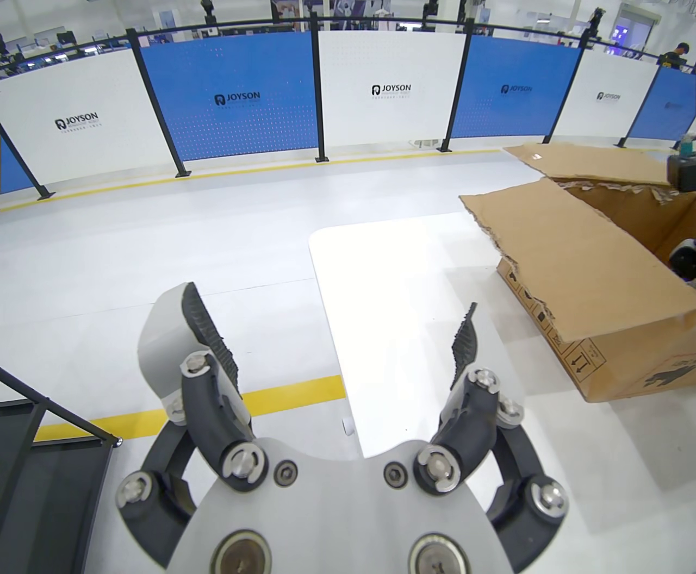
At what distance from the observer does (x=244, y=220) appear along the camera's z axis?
1.888m

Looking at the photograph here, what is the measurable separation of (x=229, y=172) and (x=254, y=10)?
9.862 feet

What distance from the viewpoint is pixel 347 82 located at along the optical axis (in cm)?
233.3

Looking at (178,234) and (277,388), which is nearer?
(277,388)

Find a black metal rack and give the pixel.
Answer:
(43, 435)

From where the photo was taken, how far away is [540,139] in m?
3.054

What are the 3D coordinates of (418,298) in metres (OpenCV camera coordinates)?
(0.123, 0.008, 0.392)

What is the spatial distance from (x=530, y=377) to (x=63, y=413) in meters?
1.103

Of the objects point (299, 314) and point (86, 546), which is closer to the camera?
point (86, 546)

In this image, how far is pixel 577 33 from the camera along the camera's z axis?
234.6 cm

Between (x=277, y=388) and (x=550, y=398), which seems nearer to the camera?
(x=550, y=398)

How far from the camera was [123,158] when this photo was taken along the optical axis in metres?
2.344

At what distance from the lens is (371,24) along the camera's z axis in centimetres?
214.4

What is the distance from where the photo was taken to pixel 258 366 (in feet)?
3.541

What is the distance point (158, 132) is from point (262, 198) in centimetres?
123.0

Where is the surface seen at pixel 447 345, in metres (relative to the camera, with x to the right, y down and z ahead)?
(0.142, 0.067, 0.332)

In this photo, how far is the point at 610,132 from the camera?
3.129 metres

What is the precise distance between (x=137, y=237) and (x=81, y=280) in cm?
44.7
